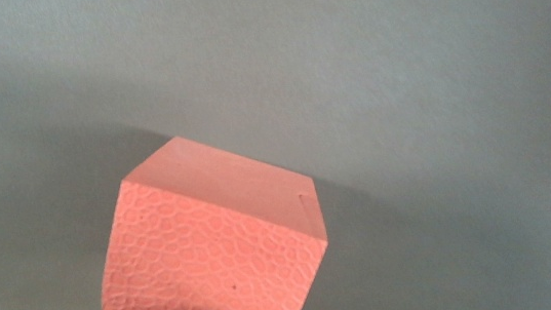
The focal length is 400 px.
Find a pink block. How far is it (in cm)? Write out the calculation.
Position in the image: (219, 240)
Edges: (111, 235), (304, 297)
Apparent size = sqrt((304 - 111)^2 + (297 - 235)^2) = 203 px
True size: about 5.4 cm
Depth = focal length * true size / apparent size = 400 * 5.4 / 203 = 10.6 cm
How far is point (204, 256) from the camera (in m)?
0.103
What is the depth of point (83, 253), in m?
0.238
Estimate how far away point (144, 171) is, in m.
0.111
